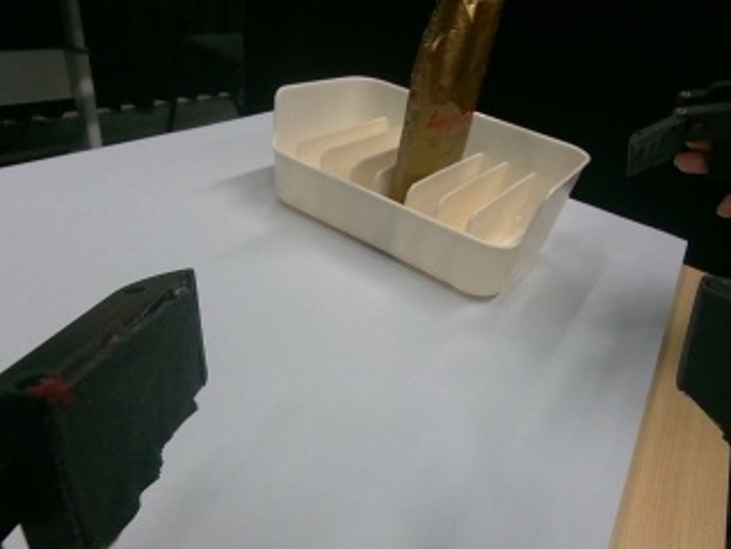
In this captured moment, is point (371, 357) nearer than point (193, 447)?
No

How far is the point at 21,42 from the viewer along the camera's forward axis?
1.815 metres

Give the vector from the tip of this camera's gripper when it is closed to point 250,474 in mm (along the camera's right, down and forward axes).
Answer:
(-67, 81, 109)

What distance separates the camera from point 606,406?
28.6 cm

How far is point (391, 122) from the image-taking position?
478mm

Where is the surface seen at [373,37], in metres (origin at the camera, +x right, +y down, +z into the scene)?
(0.021, -0.587, 1.229)

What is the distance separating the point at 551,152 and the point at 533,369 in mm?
196

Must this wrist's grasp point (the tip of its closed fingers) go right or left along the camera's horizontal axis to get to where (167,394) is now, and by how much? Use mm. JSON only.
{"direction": "left", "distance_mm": 48}

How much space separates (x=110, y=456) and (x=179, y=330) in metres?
0.022

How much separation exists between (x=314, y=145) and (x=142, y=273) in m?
0.164

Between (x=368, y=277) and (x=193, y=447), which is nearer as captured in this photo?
(x=193, y=447)

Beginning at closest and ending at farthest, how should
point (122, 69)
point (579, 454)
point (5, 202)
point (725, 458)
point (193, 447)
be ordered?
point (193, 447) < point (579, 454) < point (725, 458) < point (5, 202) < point (122, 69)

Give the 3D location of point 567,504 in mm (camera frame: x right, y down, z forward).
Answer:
(96, 109, 229)

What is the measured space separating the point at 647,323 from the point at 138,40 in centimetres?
250.7

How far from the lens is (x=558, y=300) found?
0.372m

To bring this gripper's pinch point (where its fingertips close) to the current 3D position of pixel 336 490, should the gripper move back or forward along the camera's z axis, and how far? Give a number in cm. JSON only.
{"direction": "forward", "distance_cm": 10.8}

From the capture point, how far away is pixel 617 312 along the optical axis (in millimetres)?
370

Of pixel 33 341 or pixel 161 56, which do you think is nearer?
pixel 33 341

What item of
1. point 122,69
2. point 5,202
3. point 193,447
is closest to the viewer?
point 193,447

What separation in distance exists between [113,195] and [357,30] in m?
1.031

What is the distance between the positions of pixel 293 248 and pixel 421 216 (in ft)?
0.337

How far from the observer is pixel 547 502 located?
0.228 m

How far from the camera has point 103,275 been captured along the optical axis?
1.057 ft

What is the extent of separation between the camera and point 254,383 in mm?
265

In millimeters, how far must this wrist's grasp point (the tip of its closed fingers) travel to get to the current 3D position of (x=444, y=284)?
259

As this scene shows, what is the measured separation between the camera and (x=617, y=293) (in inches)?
15.50

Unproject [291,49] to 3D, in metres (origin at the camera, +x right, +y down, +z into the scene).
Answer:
(-0.211, -0.645, 1.433)
